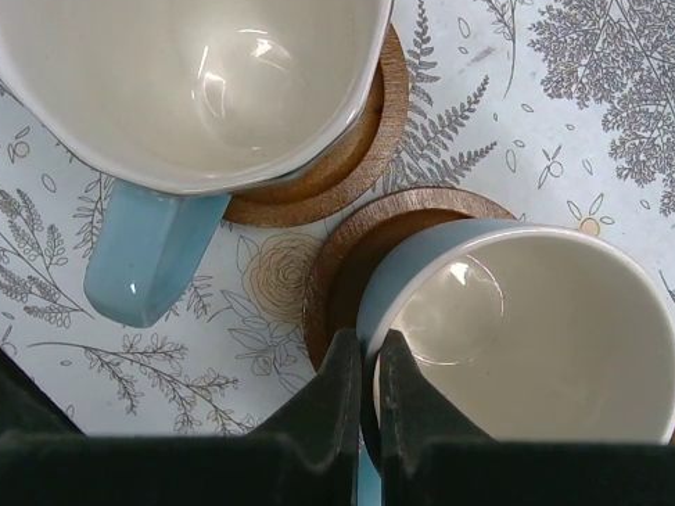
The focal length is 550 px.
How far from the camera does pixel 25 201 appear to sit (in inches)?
9.15

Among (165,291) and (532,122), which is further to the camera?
(532,122)

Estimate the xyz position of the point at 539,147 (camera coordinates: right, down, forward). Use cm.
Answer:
(8.9, -4.7, 23.6)

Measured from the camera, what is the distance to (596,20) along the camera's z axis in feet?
0.76

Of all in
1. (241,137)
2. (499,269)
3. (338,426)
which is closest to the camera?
(338,426)

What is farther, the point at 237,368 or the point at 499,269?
the point at 237,368

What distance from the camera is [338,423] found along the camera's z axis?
0.08 m

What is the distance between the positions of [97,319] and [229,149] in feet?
0.30

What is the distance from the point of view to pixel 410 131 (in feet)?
0.77

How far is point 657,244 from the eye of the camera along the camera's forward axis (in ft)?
0.79

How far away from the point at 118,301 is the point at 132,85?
66mm

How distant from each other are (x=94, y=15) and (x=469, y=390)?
0.551 feet

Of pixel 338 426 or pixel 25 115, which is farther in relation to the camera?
pixel 25 115

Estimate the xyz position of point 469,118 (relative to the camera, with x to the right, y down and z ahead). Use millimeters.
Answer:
(57, -58, 234)

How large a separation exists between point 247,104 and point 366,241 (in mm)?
73

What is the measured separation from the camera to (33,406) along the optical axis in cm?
24.2

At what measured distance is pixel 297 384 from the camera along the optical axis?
0.24m

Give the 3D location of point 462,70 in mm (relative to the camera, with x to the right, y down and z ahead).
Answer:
(54, -78, 232)

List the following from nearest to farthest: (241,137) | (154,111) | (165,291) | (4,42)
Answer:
1. (4,42)
2. (165,291)
3. (154,111)
4. (241,137)

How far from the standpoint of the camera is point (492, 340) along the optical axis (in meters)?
0.21

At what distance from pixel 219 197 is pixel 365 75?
8.2 cm

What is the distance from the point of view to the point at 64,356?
0.781 ft

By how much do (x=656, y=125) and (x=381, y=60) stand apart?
5.06 inches
